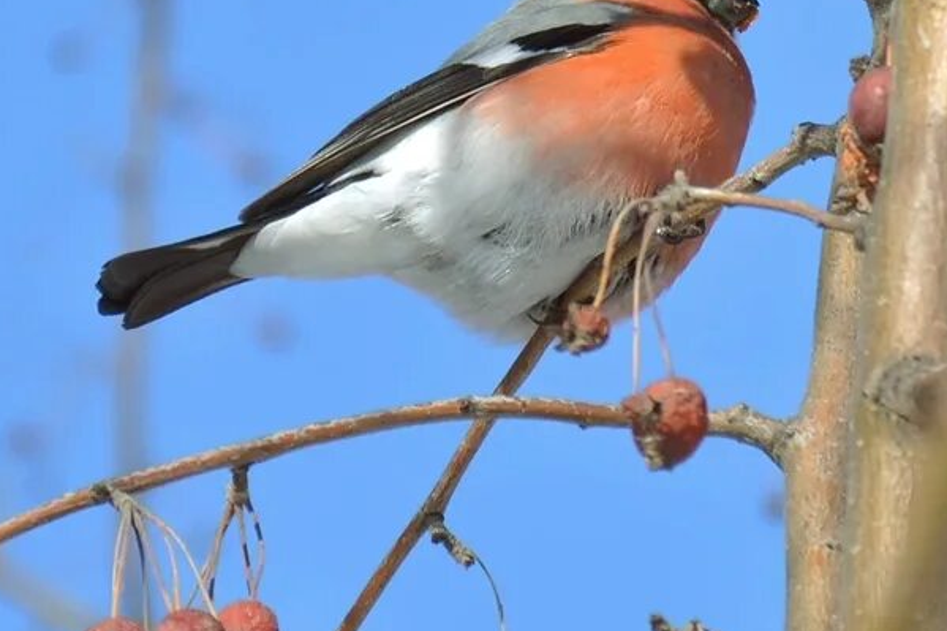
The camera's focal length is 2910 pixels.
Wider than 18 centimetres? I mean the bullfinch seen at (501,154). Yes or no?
No
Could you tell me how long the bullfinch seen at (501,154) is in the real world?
The estimated length of the bullfinch seen at (501,154) is 18 centimetres.
